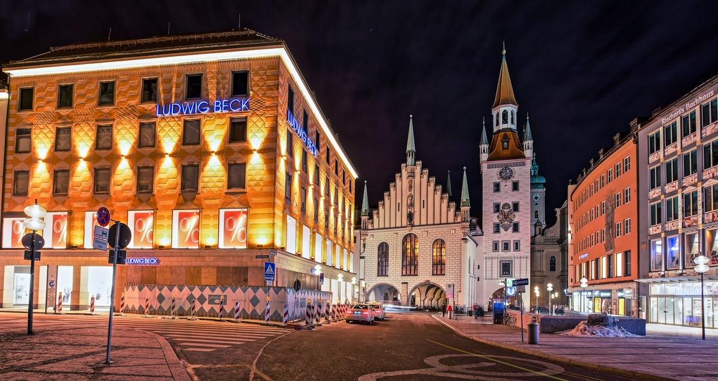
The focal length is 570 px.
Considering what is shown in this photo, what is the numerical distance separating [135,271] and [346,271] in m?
28.3

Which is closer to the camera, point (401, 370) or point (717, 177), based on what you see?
point (401, 370)

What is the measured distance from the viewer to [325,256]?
1999 inches

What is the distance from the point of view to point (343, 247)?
5988 centimetres

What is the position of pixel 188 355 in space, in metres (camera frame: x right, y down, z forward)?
(-3.92, 3.80, 13.24)

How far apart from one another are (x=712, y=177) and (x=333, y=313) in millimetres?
23351

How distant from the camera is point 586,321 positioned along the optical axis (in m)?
25.0

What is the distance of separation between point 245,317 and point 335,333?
24.5 feet

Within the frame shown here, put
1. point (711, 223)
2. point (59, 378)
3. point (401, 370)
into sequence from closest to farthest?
1. point (59, 378)
2. point (401, 370)
3. point (711, 223)

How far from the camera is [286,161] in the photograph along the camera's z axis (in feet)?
121

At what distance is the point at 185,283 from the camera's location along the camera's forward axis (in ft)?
114

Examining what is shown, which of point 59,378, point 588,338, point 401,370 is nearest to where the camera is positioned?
point 59,378

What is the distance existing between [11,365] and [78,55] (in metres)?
33.8

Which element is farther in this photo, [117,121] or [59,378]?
[117,121]

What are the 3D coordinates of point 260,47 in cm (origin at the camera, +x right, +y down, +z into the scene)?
(-599, -873, 3497)

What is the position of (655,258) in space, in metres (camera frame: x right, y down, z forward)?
(20.23, 4.66, 39.22)

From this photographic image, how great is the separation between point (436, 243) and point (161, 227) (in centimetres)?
4975

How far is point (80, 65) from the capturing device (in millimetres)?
37500

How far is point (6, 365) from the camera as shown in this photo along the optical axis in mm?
10234

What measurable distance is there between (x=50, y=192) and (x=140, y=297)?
482 inches

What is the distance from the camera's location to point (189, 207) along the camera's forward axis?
35.4 m

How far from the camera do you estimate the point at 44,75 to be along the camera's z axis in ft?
126

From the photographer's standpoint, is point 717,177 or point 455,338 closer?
point 455,338
